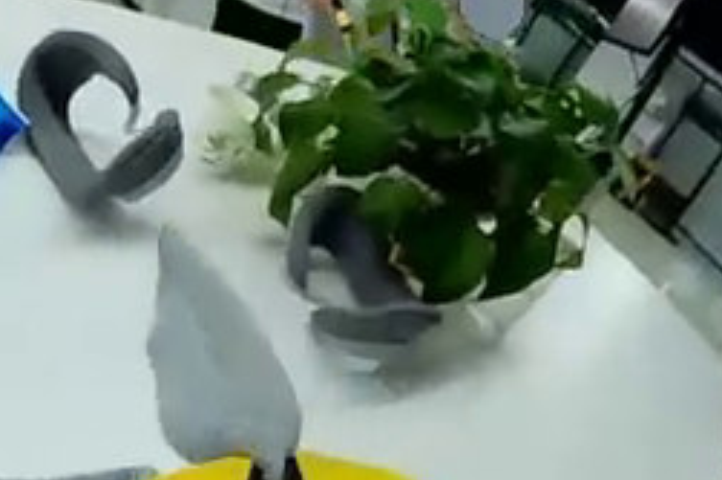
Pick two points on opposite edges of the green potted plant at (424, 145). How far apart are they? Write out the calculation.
Actual size: about 19.7 cm
Endpoints: (377, 232), (483, 40)
Apparent size = sqrt((483 - 377)^2 + (232 - 40)^2) = 219 px
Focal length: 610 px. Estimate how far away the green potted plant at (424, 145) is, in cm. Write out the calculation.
Distance from the camera = focal length * actual size / apparent size = 610 * 19.7 / 219 = 54.9 cm
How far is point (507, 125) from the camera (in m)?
0.514
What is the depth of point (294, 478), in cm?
9.6
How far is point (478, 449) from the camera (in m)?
0.488
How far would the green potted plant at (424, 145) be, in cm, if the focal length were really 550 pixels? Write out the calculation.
Distance from the camera = focal length * actual size / apparent size = 550 * 19.7 / 219 = 49.5 cm
